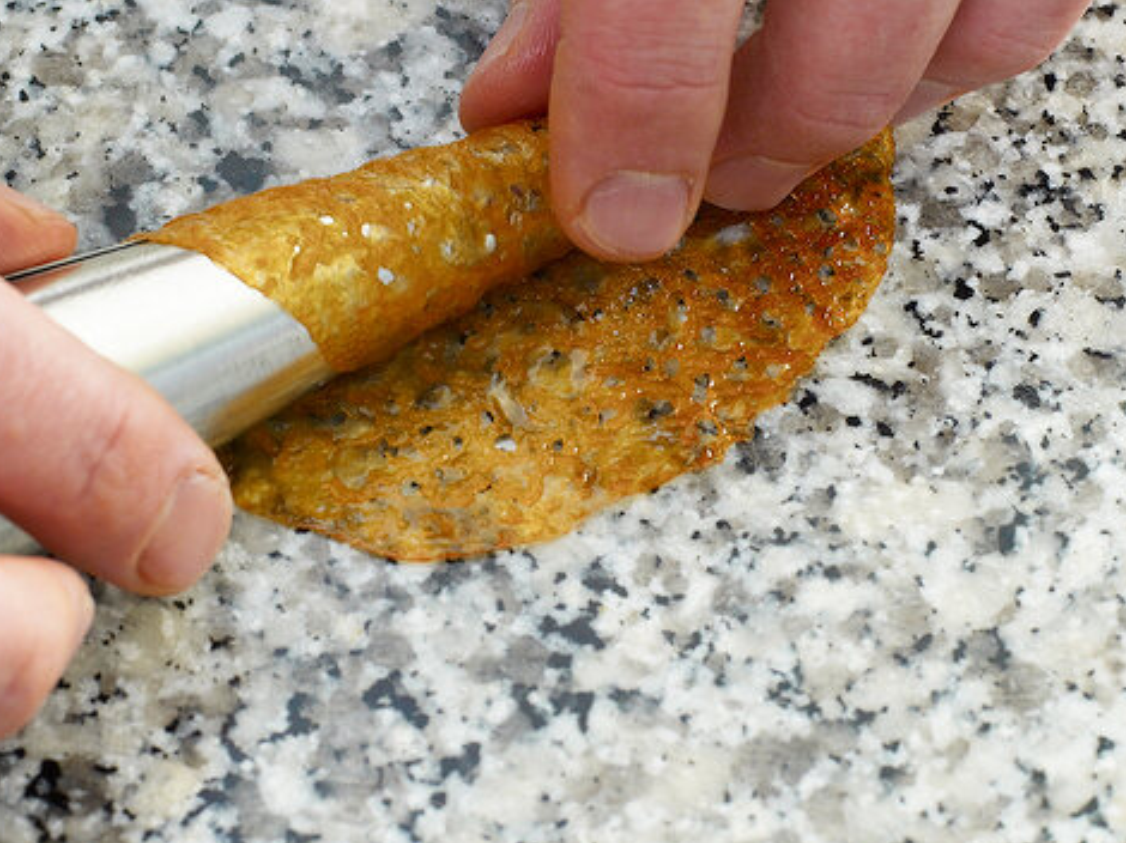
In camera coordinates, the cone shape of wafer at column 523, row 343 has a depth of 0.374 m.
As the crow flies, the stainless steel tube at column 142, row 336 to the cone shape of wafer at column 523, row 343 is 0.056 m.
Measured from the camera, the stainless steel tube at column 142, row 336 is 0.339 m away.
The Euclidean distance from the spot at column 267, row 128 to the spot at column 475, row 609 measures 0.075 m.
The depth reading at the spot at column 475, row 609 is 0.347 m.
